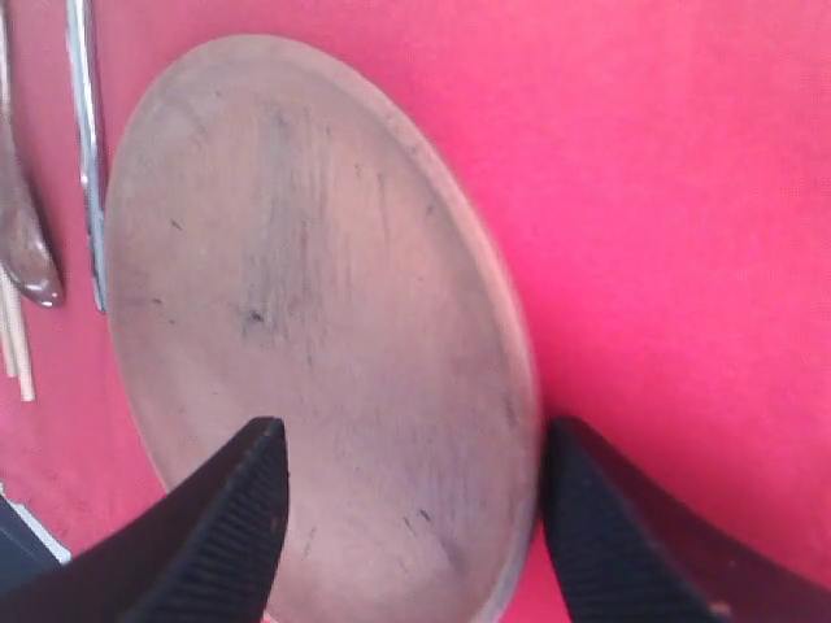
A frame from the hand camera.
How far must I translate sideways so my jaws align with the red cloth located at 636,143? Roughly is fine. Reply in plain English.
Estimate: 3 cm right.
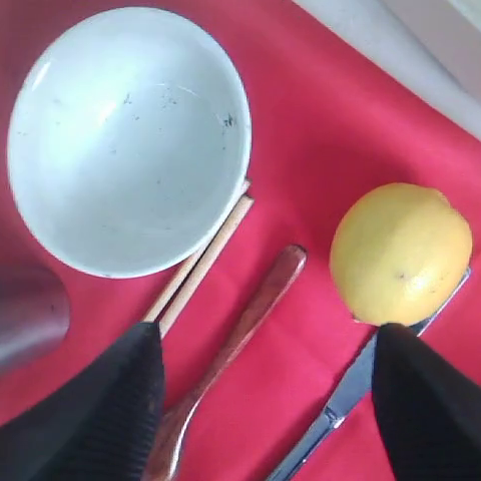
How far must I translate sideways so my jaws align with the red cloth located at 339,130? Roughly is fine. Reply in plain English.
Estimate: 4 cm right.
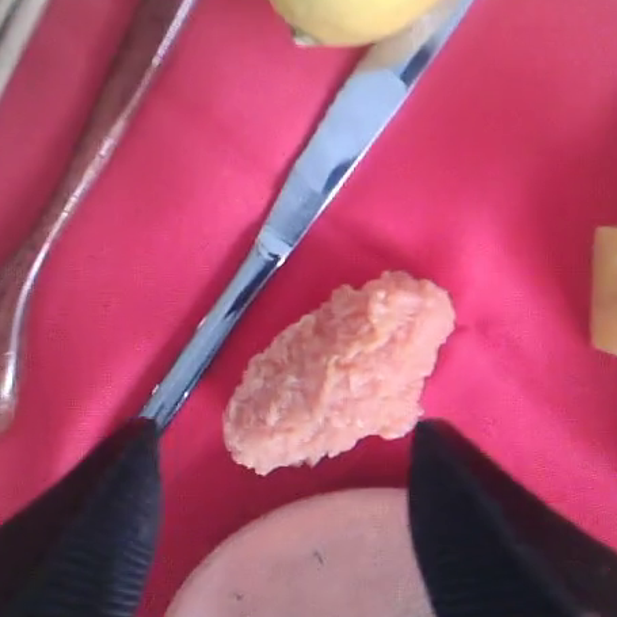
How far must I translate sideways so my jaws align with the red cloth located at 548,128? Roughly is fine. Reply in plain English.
Estimate: 7 cm right.
